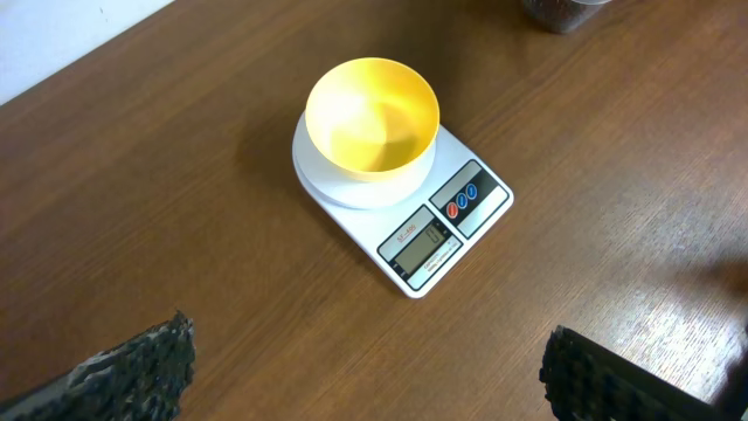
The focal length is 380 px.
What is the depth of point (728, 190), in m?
0.415
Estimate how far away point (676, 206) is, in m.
0.407
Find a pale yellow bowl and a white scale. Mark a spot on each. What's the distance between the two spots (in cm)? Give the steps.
Pale yellow bowl: pixel (372, 105), depth ~ 39.0 cm
White scale: pixel (414, 218), depth ~ 37.4 cm
Offset in the image plane ~ 12.2 cm
Depth offset = 39.0 - 37.4 = 1.6 cm
Distance = sqrt(offset in the image plane**2 + depth offset**2) = sqrt(12.2**2 + 1.6**2) = 12.3 cm
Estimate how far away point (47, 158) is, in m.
0.416
